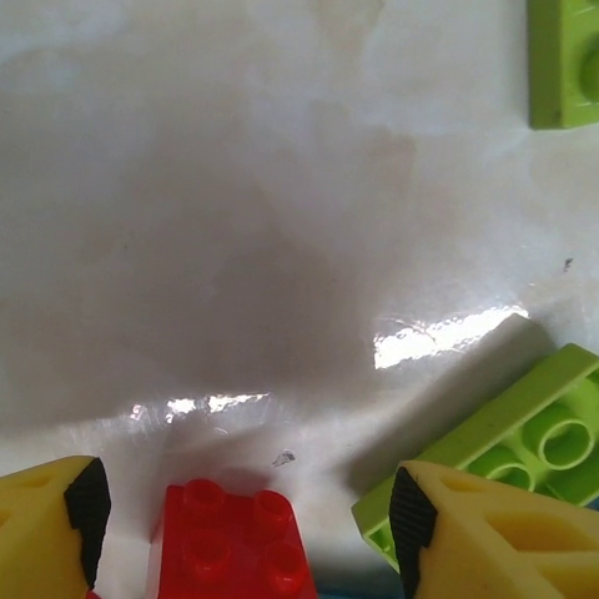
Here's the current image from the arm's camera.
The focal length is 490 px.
<question>Which lies nearer to the arm's fingertips, the lime lego near (534,437) or the small red lego near (235,544)? Use a full sentence.</question>
<answer>Given the lime lego near (534,437) and the small red lego near (235,544), the closer one to the gripper is the small red lego.</answer>
